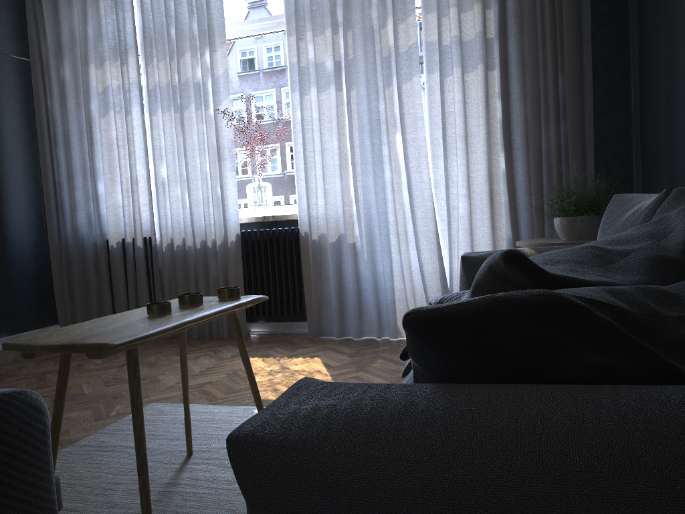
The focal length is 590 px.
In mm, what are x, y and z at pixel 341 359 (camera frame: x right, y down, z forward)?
(-6, 516, 3306)

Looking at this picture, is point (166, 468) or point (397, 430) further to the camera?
point (166, 468)

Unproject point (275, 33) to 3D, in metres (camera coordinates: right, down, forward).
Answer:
(-0.48, -1.68, 4.27)

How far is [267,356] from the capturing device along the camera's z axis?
3.50 metres

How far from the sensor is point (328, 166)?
380 cm

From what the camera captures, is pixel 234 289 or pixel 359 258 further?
pixel 359 258

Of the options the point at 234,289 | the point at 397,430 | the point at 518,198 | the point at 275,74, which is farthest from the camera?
the point at 275,74

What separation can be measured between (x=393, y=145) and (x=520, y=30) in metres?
0.97

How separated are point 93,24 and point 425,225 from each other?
279 centimetres

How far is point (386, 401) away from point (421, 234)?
10.3 feet

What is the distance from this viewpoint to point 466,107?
352cm

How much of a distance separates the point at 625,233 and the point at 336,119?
2921mm

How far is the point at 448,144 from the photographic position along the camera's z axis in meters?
3.56

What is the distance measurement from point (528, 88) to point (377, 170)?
995 mm

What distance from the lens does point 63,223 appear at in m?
4.53

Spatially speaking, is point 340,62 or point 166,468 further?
point 340,62

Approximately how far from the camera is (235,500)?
5.44 ft

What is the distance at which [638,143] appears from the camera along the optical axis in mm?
3335

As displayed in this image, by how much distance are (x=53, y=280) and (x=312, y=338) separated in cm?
212

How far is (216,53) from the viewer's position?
3.97m

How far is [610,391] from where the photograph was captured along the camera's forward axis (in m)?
0.51

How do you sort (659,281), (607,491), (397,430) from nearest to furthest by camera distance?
(607,491), (397,430), (659,281)

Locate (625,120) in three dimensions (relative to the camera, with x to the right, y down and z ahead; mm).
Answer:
(1654, -856, 3471)
